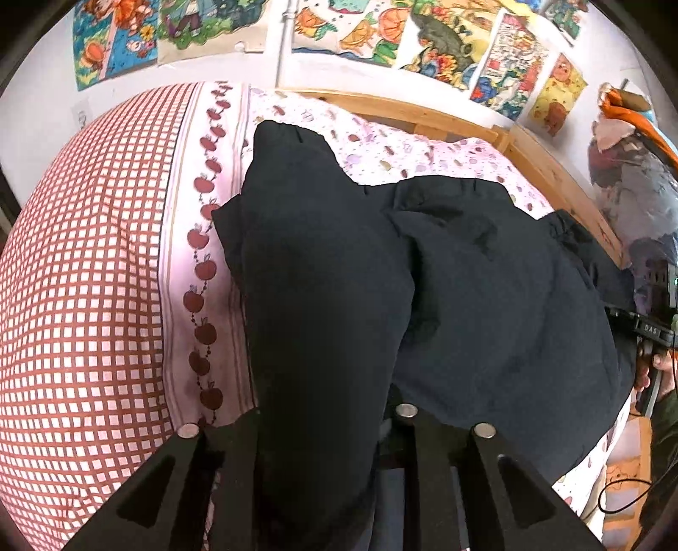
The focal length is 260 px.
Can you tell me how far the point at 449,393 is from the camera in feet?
0.365

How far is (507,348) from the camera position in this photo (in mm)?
123

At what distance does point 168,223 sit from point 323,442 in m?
0.182

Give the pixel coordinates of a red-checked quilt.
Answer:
(85, 276)

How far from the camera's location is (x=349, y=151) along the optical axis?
33.5 centimetres

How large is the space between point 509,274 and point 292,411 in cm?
14.9

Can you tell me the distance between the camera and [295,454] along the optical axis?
7.1 cm

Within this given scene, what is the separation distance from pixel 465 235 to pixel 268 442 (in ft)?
0.532

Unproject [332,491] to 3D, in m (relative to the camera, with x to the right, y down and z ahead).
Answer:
(-0.001, 0.063, 0.066)

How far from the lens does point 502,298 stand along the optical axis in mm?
133

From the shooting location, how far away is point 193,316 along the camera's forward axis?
0.166 metres

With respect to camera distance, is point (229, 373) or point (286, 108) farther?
point (286, 108)

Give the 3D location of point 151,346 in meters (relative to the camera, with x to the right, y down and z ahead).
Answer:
(-0.118, 0.033, 0.135)

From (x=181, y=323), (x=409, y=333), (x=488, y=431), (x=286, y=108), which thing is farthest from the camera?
(x=286, y=108)

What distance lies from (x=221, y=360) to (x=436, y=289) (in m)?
0.147

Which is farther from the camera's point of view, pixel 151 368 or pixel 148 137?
pixel 148 137

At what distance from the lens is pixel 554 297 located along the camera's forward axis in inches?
5.58

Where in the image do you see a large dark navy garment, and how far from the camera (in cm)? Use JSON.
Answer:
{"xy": [487, 296], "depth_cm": 13.1}

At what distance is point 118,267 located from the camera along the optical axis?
0.130 metres
